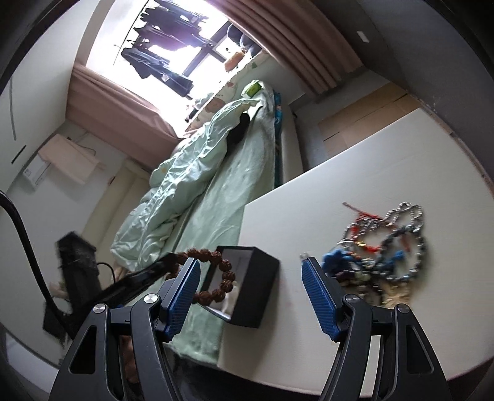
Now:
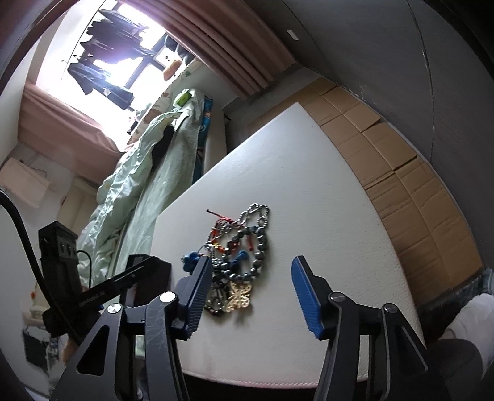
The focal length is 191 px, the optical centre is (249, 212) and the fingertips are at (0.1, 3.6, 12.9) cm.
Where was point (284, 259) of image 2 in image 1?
[446, 262]
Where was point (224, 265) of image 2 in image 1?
[381, 266]
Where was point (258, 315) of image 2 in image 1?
[421, 319]
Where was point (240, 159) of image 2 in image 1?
[369, 155]
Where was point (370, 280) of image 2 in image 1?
out of view
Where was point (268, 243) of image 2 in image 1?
[426, 244]
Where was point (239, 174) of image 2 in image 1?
[374, 170]
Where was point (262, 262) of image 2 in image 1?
[422, 263]
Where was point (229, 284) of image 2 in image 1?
[384, 286]
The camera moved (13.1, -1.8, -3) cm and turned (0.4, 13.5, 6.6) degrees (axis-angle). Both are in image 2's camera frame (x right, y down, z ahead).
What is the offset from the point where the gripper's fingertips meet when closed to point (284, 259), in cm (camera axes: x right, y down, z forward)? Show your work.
In image 1: (446, 262)
Lens distortion: too large to triangulate
Estimated depth ≈ 17.8 cm
Right of the camera ≈ 3.4 cm
Down from the camera ≈ 4.5 cm
From the fingertips = (right, down, depth) - fingertips = (3.4, 4.5, 17.8) - (0.1, 3.6, 12.9) = (3.3, 0.9, 4.9) cm
Between the fingers? no
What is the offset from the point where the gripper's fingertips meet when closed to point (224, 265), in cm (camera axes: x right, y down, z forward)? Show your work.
In image 1: (381, 266)
Lens distortion: too large to triangulate
Estimated depth ≈ 21.7 cm
Right of the camera ≈ -2.9 cm
Down from the camera ≈ 6.2 cm
From the fingertips = (right, down, depth) - fingertips = (-2.9, 6.2, 21.7) - (0.1, 3.6, 12.9) = (-3.0, 2.6, 8.8) cm
Between the fingers? no
